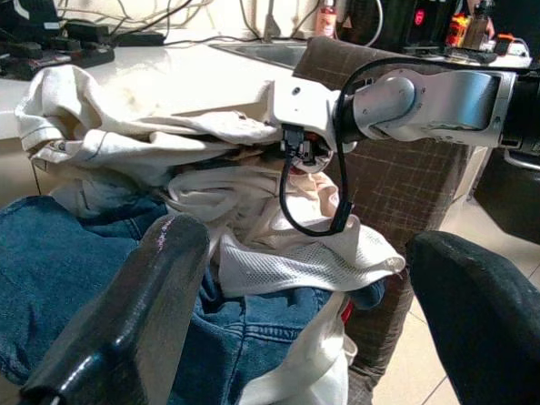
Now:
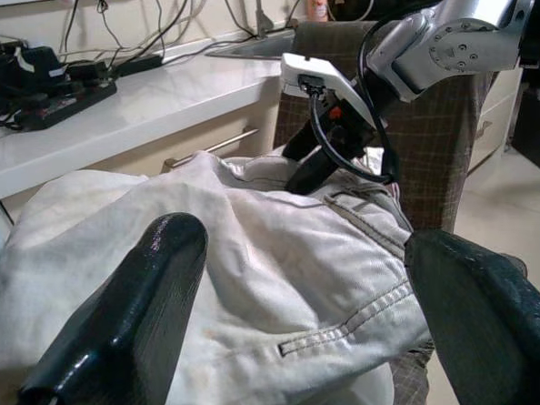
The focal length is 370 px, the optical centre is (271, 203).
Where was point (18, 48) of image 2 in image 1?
out of view
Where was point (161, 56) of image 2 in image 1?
[164, 36]
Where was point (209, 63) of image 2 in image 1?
[211, 54]
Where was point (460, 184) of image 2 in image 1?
[439, 222]
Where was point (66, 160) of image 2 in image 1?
hidden
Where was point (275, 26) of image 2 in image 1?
[282, 34]
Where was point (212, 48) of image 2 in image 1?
[216, 40]
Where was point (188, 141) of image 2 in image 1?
hidden
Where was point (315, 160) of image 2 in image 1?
moved
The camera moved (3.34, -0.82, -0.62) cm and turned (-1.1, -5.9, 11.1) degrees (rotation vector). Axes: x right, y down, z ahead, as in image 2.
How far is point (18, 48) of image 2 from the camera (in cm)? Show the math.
Same point in image 1: out of view, so can't triangulate
Estimated depth ≈ 79.6 cm
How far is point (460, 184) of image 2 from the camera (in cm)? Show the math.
Same point in image 1: (439, 222)
Lens distortion: small
Without the rotation = (439, 222) rotated by (1.1, 5.9, -11.1) degrees = (487, 177)
Parallax in x = 487 - 460 = 27 px
Pixels from centre = 487 - 271 = 216 px
Depth = (focal length × move right - pixels from centre × move ahead) / parallax = (370 × 3.34 - 216 × (-0.62)) / 27 = (1235.8 - (-133.92)) / 27 = 1369.72 / 27 = 50.7 cm
